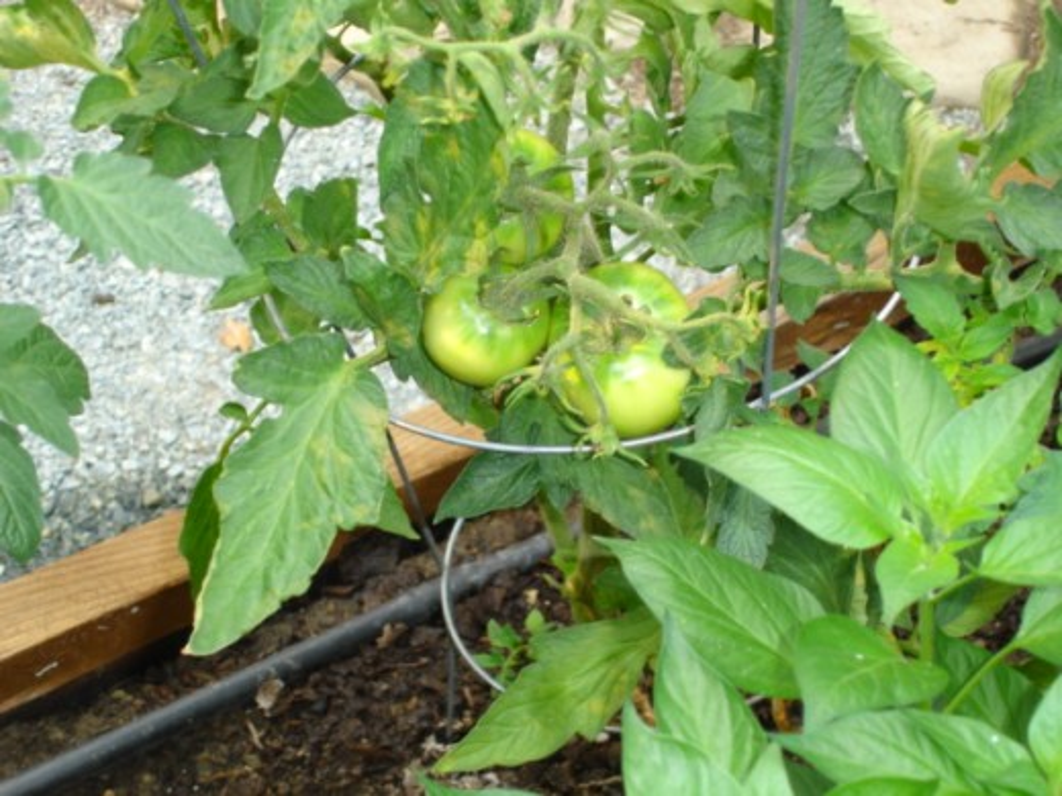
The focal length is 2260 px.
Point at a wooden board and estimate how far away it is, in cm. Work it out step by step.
Location: (154, 570)
Opposite edges: (1, 650), (883, 264)
Span in the image = sqrt((883 - 1)^2 + (650 - 264)^2) = 963 px
Physical span ≈ 57.0 cm
Depth = focal length * physical span / span in the image = 2260 * 57.0 / 963 = 133.8 cm
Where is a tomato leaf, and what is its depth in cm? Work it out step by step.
Location: (291, 482)
Opposite edges: (205, 654), (344, 347)
Span in the image = sqrt((344 - 205)^2 + (654 - 347)^2) = 337 px
Physical span ≈ 14.5 cm
Depth = focal length * physical span / span in the image = 2260 * 14.5 / 337 = 97.2 cm
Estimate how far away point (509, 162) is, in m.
0.947
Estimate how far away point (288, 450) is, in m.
0.977
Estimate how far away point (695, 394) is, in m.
0.980
